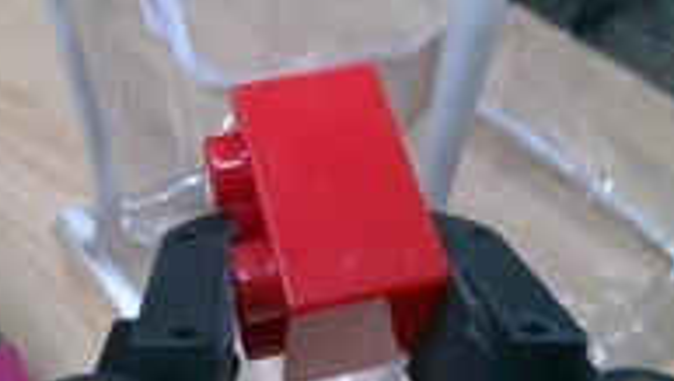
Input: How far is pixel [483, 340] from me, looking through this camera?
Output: 3.2in
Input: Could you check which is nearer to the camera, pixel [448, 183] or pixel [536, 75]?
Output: Pixel [448, 183]
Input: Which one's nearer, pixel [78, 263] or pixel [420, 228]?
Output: Pixel [420, 228]
